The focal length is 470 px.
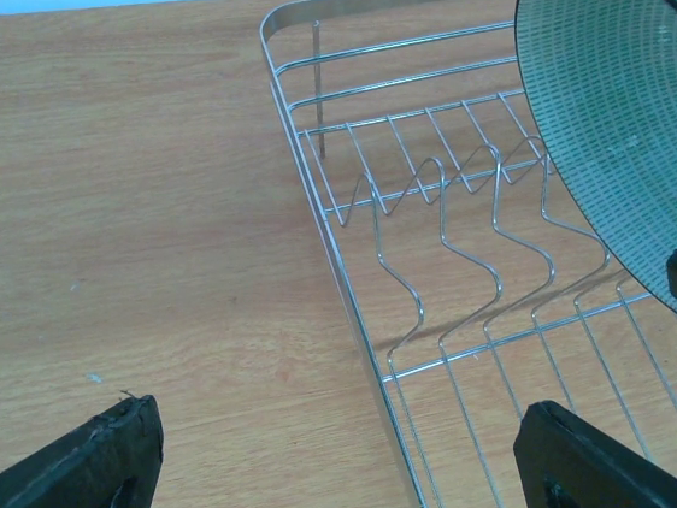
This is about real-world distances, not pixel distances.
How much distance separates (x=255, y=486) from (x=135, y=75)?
0.31m

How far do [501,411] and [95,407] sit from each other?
0.24 m

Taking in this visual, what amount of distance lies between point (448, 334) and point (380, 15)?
0.28 metres

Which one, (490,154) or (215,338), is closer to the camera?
(215,338)

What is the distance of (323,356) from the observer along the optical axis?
0.29 m

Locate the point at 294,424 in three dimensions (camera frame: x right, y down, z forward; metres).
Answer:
(-0.025, 0.098, 0.269)

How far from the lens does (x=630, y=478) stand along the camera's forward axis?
0.06 metres

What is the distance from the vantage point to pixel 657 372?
11.71 inches

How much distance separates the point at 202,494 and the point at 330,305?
12.9 cm

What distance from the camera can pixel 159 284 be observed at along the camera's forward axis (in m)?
0.30

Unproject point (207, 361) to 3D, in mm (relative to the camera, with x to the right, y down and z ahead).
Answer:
(-78, 64, 280)

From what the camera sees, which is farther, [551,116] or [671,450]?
[671,450]

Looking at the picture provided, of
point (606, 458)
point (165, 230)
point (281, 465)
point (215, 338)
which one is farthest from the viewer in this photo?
point (165, 230)

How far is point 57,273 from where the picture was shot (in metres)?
0.29

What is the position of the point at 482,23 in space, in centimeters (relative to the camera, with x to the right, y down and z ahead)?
(12.6, -20.3, 41.5)

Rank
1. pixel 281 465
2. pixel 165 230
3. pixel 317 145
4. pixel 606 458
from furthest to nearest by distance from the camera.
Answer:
pixel 317 145
pixel 165 230
pixel 281 465
pixel 606 458

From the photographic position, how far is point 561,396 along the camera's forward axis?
287mm

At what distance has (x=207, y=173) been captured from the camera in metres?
0.33

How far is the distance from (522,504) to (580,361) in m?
0.10

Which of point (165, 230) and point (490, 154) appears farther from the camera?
point (490, 154)

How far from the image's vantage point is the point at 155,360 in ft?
0.91

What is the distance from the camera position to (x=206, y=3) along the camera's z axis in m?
0.40

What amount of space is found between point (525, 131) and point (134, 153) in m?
0.29
